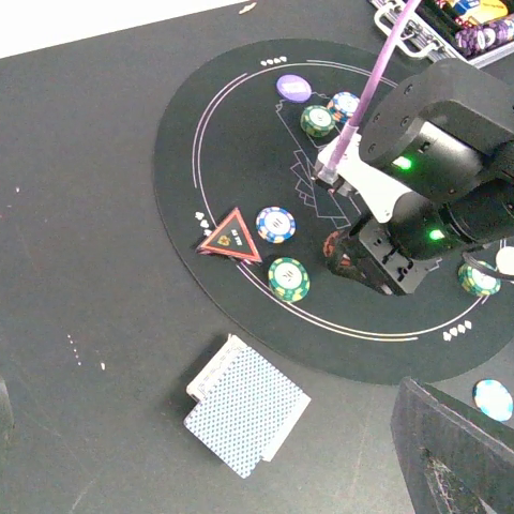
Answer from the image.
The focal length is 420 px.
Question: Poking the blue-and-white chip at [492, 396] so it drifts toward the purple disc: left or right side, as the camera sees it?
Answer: Right.

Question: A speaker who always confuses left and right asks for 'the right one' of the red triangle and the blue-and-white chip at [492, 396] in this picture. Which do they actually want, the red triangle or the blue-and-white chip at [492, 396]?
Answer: The red triangle.

